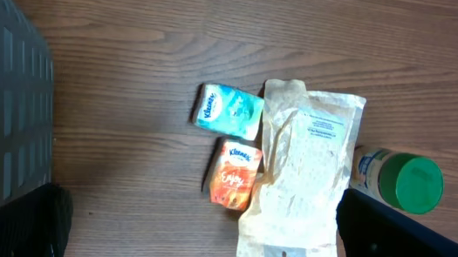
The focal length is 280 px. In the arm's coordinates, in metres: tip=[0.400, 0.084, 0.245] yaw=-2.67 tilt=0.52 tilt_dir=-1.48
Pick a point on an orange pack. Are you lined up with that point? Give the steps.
Orange pack: at (232, 174)
Going straight down, the gripper lands at: (158, 132)
Gap right in the picture ≈ 0.085 m
Gap up in the picture ≈ -0.048 m
Picture right, in the arm's axes = (cos(yaw), sin(yaw)) = (cos(-2.67), sin(-2.67)) = (-0.891, -0.454)
Picture up, in the arm's axes = (-sin(yaw), cos(yaw)) = (0.454, -0.891)
Move = gap right × picture right + gap up × picture up = 0.085 × (-0.891, -0.454) + (-0.048) × (0.454, -0.891) = (-0.098, 0.004) m
Target = tip + move = (0.400, 0.084) + (-0.098, 0.004) = (0.302, 0.088) m
Distance to move = √((-0.098)² + 0.004²) = 0.098 m
Lined up (within 0.02 m)? 0.098 ≥ 0.02, so no
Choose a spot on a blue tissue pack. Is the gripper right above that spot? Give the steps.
Blue tissue pack: at (229, 110)
Going straight down, the gripper lands at: (158, 132)
Gap right in the picture ≈ 0.078 m
Gap up in the picture ≈ 0.028 m
Picture right, in the arm's axes = (cos(yaw), sin(yaw)) = (cos(-2.67), sin(-2.67)) = (-0.891, -0.454)
Picture up, in the arm's axes = (-sin(yaw), cos(yaw)) = (0.454, -0.891)
Move = gap right × picture right + gap up × picture up = 0.078 × (-0.891, -0.454) + 0.028 × (0.454, -0.891) = (-0.057, -0.060) m
Target = tip + move = (0.400, 0.084) + (-0.057, -0.060) = (0.343, 0.024) m
Distance to move = √((-0.057)² + (-0.060)²) = 0.083 m
Lined up (within 0.02 m)? 0.083 ≥ 0.02, so no
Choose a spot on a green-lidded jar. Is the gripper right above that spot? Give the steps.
Green-lidded jar: at (397, 177)
Going straight down, the gripper lands at: (158, 132)
Gap right in the picture ≈ 0.258 m
Gap up in the picture ≈ -0.045 m
Picture right, in the arm's axes = (cos(yaw), sin(yaw)) = (cos(-2.67), sin(-2.67)) = (-0.891, -0.454)
Picture up, in the arm's axes = (-sin(yaw), cos(yaw)) = (0.454, -0.891)
Move = gap right × picture right + gap up × picture up = 0.258 × (-0.891, -0.454) + (-0.045) × (0.454, -0.891) = (-0.250, -0.077) m
Target = tip + move = (0.400, 0.084) + (-0.250, -0.077) = (0.150, 0.007) m
Distance to move = √((-0.250)² + (-0.077)²) = 0.262 m
Lined up (within 0.02 m)? 0.262 ≥ 0.02, so no
